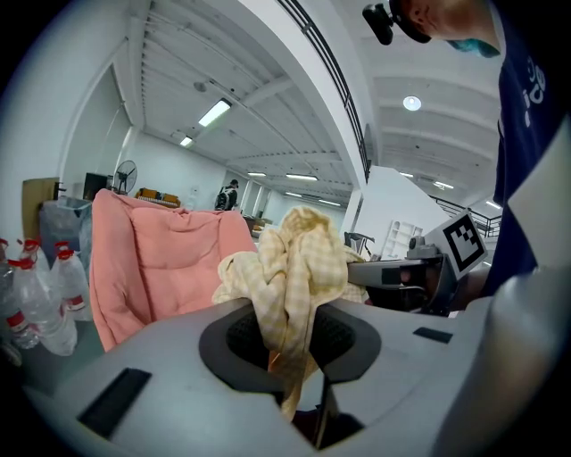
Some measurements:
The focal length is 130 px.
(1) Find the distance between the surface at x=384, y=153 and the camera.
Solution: 5365 mm
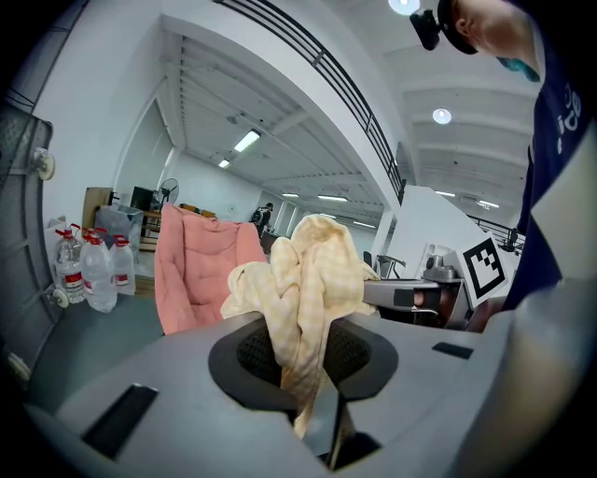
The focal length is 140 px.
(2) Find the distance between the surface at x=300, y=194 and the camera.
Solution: 5641 mm
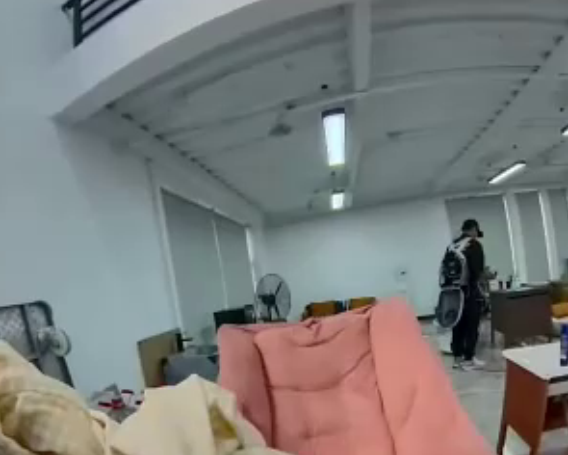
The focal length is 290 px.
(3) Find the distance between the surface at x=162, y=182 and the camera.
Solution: 3000 mm
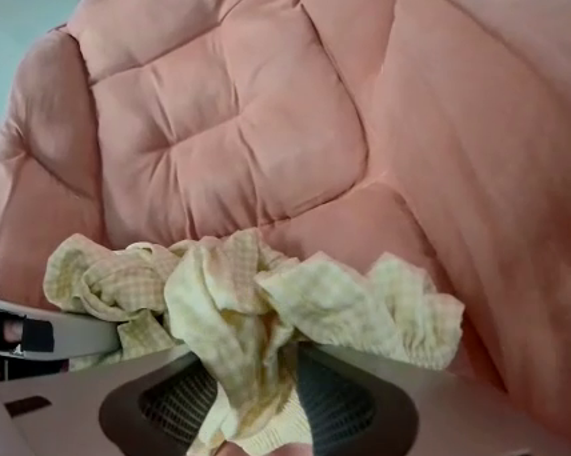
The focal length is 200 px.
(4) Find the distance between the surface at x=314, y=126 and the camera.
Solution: 194 mm
